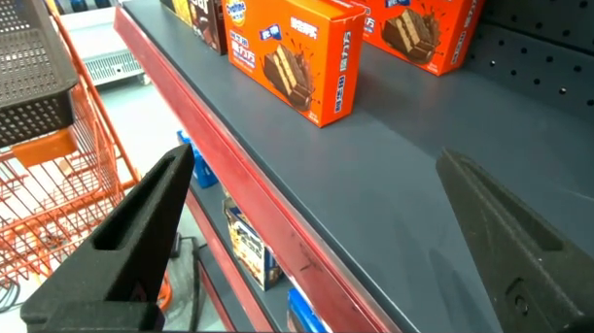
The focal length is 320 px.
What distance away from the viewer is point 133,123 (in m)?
1.916

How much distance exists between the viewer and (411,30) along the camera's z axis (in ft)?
1.309

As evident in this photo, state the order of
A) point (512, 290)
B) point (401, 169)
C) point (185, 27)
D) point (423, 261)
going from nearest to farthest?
point (512, 290) → point (423, 261) → point (401, 169) → point (185, 27)

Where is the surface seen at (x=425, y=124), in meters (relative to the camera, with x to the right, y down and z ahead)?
(0.134, -0.044, 0.331)

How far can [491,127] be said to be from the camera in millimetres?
330

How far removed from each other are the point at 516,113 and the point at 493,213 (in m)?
0.328

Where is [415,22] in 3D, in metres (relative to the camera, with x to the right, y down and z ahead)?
(0.147, -0.179, 0.391)

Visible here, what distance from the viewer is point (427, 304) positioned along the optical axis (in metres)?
0.208

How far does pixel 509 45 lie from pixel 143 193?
42.3cm

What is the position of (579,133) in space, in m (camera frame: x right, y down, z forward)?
(0.291, -0.034, 0.324)

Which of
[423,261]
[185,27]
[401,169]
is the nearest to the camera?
[423,261]

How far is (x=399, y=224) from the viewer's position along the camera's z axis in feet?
0.813

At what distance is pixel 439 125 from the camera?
0.330m

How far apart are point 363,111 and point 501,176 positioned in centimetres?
14.5

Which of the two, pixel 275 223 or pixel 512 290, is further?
pixel 275 223

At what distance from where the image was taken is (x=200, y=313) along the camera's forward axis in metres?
1.042

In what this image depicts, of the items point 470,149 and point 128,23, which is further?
point 128,23

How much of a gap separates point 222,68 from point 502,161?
33.5cm

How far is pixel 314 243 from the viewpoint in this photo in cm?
24.9

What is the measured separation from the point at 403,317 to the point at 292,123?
206mm

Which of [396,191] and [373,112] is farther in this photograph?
[373,112]

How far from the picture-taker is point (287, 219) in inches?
10.69
